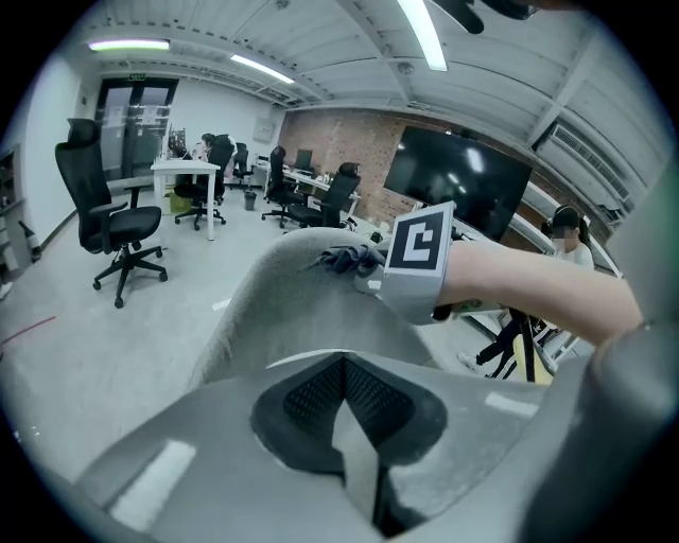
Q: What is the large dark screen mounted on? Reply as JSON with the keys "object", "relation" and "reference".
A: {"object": "large dark screen", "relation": "on", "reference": "brick wall"}
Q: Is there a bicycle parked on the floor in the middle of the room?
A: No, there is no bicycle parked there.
Q: Guess how far the surface at (390,138) is from the lens. No need to be exact.
A: 216 cm.
Q: In this picture, how far from the camera is the large dark screen @ (467,187)? No need to be exact.
A: 99 cm.
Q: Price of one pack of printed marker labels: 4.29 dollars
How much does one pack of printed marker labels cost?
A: One pack of printed marker labels costs 4.29 dollars.
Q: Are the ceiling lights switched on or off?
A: The ceiling lights are switched on.
